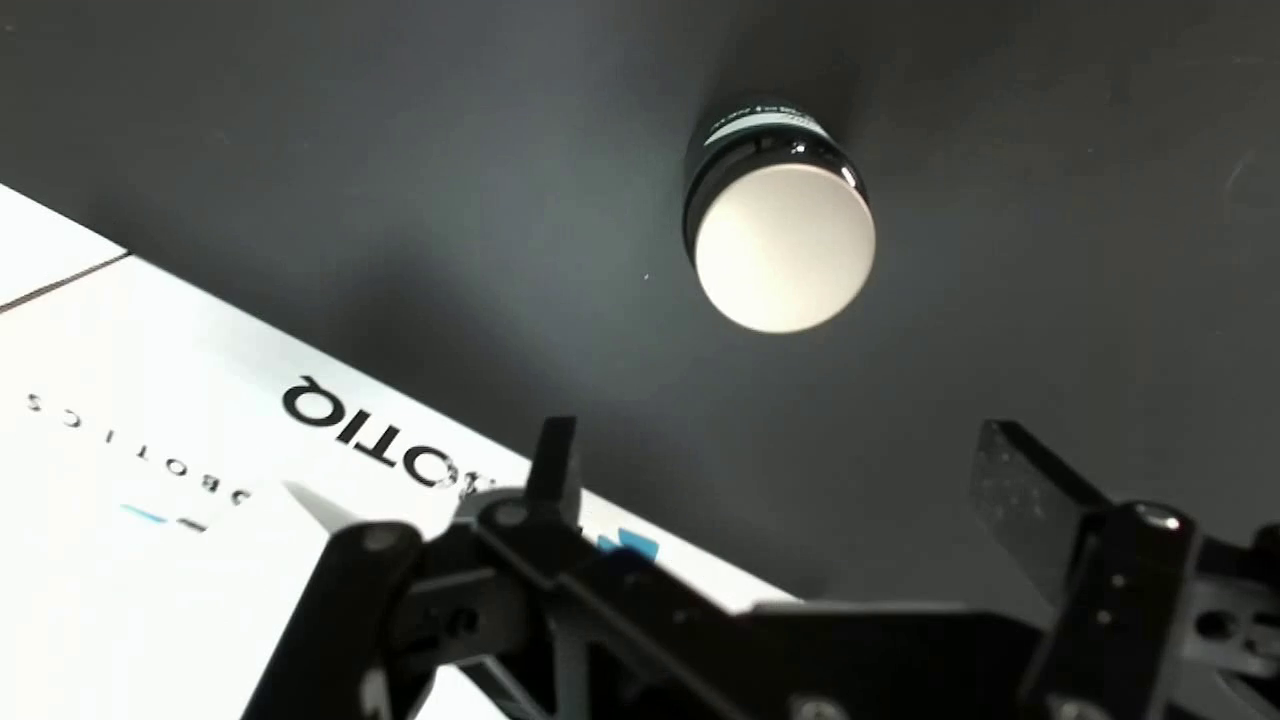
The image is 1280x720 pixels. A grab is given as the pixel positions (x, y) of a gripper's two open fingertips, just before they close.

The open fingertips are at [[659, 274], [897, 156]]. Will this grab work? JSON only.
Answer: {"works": true}

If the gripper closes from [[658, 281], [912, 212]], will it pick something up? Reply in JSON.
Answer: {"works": true}

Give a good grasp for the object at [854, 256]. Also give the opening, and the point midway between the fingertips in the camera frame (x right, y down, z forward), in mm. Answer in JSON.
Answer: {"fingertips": [[660, 257], [887, 184]], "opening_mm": 80, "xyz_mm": [43, -48, 252]}

